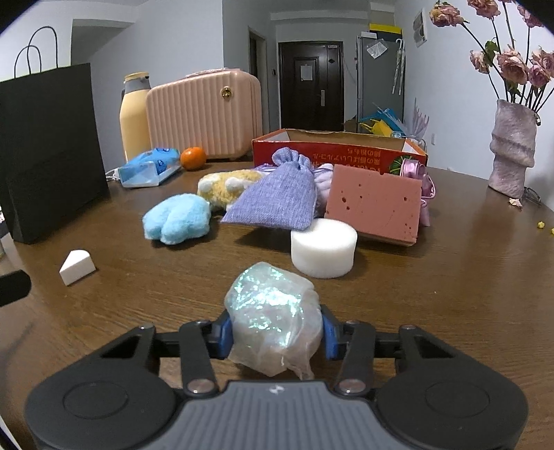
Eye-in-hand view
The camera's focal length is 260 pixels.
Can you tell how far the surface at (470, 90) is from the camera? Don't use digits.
eighty-five centimetres
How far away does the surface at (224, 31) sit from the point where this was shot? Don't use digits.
two hundred one centimetres
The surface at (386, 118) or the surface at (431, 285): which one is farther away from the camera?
the surface at (386, 118)
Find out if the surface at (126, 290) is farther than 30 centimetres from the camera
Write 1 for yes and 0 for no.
0
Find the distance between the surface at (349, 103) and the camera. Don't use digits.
three hundred ninety-nine centimetres
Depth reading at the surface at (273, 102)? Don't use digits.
three hundred ninety-six centimetres
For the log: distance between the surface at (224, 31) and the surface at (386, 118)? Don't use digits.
one hundred ninety-nine centimetres
